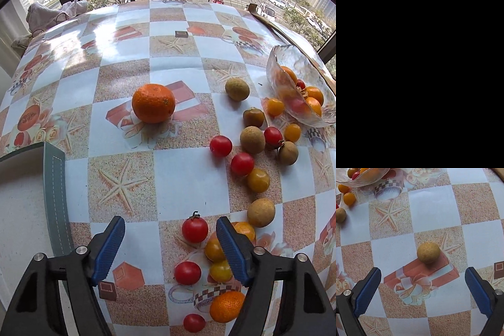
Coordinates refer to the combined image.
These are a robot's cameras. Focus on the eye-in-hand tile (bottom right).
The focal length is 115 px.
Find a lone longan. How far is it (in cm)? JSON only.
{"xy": [428, 253], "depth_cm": 12.8}
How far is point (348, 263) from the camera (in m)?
0.159
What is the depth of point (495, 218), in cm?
14.5
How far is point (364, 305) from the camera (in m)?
0.066
